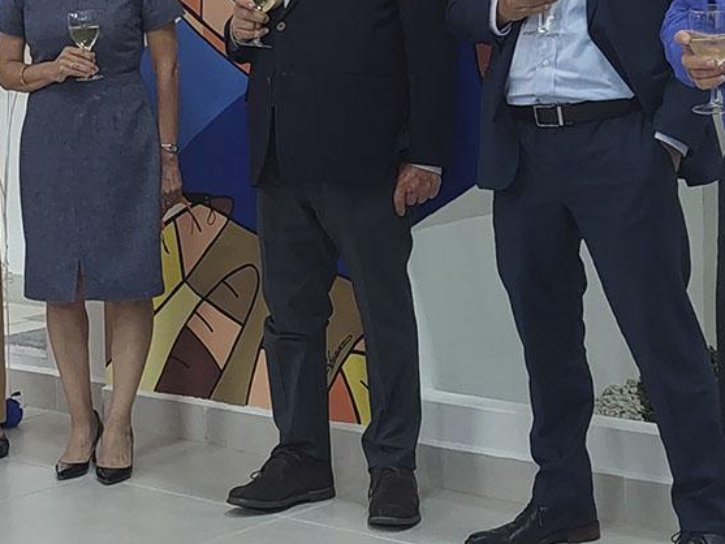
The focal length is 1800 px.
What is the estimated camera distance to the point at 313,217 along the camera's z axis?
14.9 feet

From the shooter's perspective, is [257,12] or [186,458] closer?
[257,12]

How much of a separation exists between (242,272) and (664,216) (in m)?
1.56

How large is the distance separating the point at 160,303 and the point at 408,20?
4.85ft

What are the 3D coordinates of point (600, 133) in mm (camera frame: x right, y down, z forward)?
(506, -297, 3888)

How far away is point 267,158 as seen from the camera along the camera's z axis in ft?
14.7

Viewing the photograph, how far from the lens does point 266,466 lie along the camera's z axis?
4.61 meters

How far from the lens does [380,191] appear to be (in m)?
4.35

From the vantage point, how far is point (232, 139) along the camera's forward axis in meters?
5.04

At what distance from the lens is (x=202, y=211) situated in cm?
516

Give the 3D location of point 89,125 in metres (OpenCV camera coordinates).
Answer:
(-0.71, -0.38, 4.68)

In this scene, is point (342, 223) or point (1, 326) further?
point (1, 326)

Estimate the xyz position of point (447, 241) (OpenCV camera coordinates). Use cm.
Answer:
(22, -8, 480)

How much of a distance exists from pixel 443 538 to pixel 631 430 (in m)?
0.51

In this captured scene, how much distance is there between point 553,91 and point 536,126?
3.7 inches

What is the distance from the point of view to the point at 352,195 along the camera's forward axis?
4.37 m

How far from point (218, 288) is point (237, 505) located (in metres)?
0.84

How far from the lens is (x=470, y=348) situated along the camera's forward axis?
4.86 m

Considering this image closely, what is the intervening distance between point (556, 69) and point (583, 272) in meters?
0.52

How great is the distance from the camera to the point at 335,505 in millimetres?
4587

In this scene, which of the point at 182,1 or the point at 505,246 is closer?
the point at 505,246
